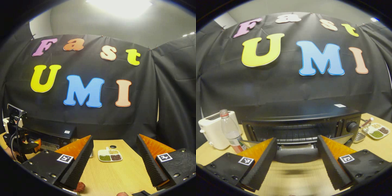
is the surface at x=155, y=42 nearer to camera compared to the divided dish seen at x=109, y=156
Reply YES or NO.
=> NO
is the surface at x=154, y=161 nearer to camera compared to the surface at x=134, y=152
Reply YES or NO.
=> YES
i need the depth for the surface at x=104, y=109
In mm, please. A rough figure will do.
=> ~773 mm
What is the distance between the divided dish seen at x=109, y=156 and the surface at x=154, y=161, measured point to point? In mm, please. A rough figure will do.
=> ~506 mm
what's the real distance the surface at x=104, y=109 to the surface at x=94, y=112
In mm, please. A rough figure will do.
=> ~88 mm
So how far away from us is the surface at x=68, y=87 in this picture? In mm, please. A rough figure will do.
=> ~761 mm
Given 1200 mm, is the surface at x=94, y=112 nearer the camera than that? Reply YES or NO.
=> YES
